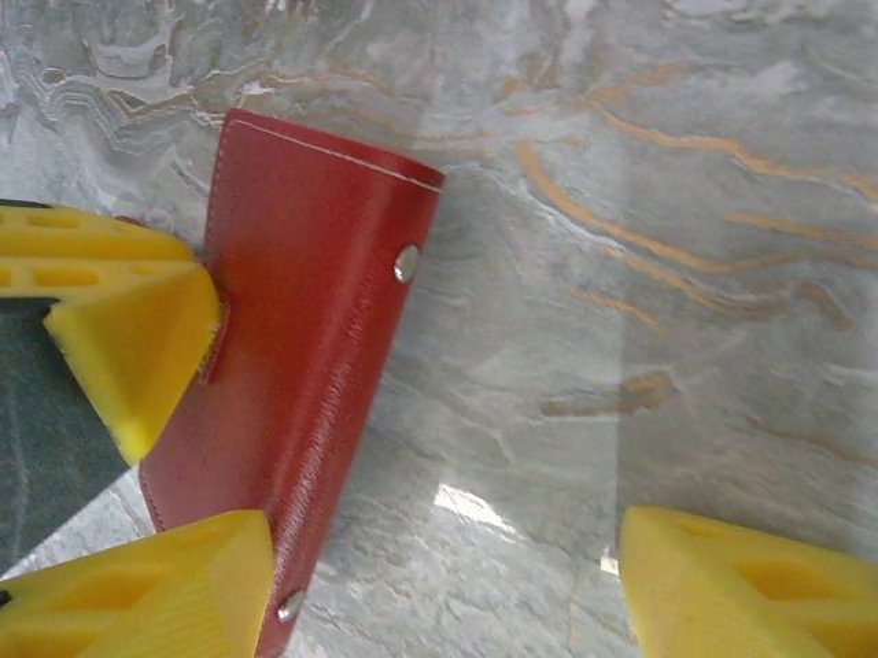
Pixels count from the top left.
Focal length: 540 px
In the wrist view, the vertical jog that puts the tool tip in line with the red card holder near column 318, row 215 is 4.9 cm up.
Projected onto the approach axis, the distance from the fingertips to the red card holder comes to 2.9 cm.
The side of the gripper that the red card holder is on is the left.
